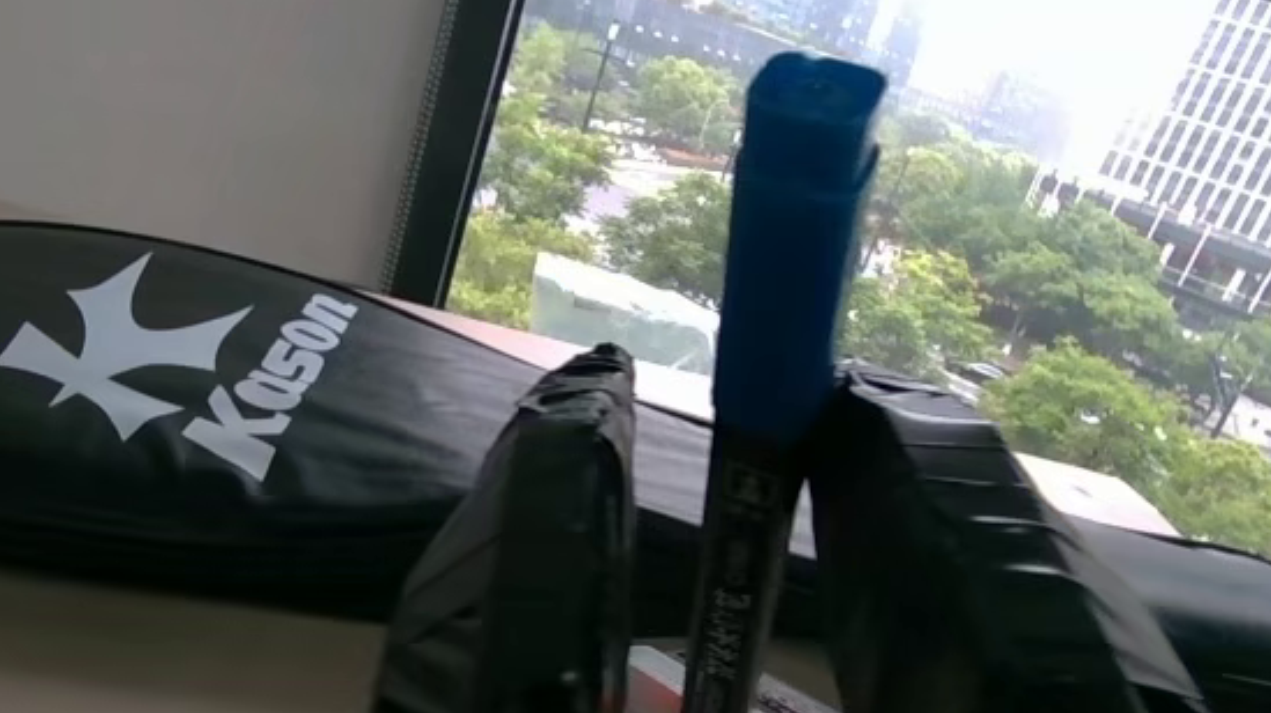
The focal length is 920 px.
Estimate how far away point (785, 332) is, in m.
0.083
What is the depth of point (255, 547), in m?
0.261
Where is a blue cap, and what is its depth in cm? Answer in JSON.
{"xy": [806, 160], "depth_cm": 7.5}
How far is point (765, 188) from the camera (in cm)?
7.8
